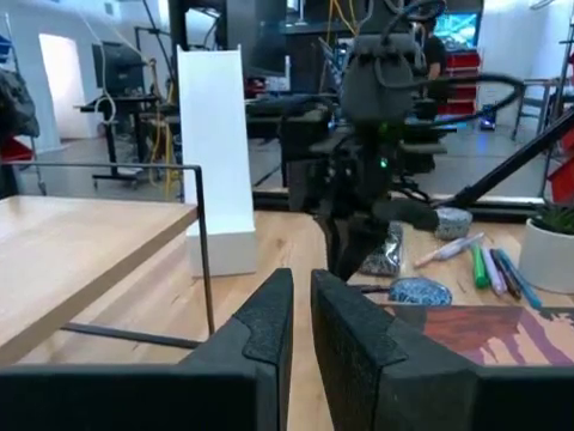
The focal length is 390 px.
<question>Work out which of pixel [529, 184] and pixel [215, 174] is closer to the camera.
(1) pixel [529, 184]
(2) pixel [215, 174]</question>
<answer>(2)</answer>
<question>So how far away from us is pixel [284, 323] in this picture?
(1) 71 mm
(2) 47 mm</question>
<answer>(1)</answer>
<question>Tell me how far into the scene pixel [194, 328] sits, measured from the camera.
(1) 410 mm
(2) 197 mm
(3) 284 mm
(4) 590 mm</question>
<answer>(1)</answer>
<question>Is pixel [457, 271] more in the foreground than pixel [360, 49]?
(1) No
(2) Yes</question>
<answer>(1)</answer>
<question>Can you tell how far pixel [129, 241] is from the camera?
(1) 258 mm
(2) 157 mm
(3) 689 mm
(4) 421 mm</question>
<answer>(1)</answer>
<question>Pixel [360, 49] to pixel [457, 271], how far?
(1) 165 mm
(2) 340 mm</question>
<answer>(2)</answer>
